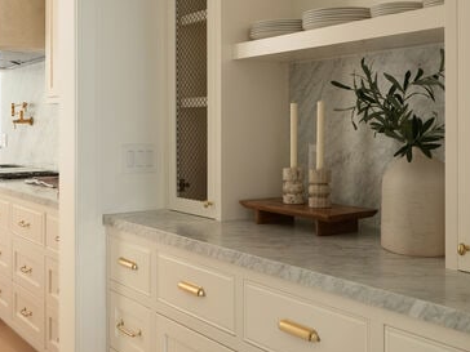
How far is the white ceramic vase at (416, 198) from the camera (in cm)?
177.3
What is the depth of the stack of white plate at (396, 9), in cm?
189.1
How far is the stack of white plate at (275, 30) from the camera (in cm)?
236.1
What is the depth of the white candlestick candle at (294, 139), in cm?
227.9
